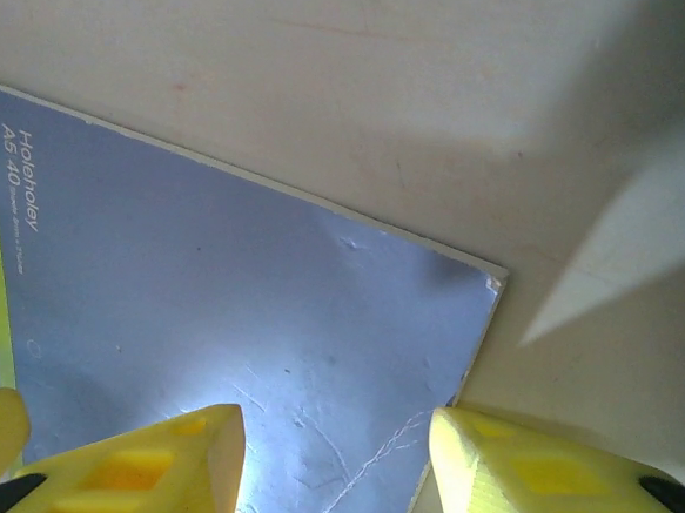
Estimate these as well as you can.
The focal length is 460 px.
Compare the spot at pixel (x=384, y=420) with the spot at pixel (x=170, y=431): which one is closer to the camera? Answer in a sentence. Of the spot at pixel (x=170, y=431) and the spot at pixel (x=384, y=420), the one nearer the lens is the spot at pixel (x=170, y=431).
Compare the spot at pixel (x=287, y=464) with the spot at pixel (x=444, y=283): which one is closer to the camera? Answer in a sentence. Of the spot at pixel (x=444, y=283) and the spot at pixel (x=287, y=464), the one nearer the lens is the spot at pixel (x=444, y=283).
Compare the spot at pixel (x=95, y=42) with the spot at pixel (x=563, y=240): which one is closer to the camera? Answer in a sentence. Of the spot at pixel (x=563, y=240) and the spot at pixel (x=95, y=42), the one nearer the lens is the spot at pixel (x=563, y=240).
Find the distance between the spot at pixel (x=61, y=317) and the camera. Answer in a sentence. Seen from the camera, the spot at pixel (x=61, y=317) lies at a depth of 13.9 centimeters.
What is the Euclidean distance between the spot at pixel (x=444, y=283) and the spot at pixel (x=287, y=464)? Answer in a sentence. The spot at pixel (x=287, y=464) lies at a distance from the spot at pixel (x=444, y=283) of about 6.5 centimeters.
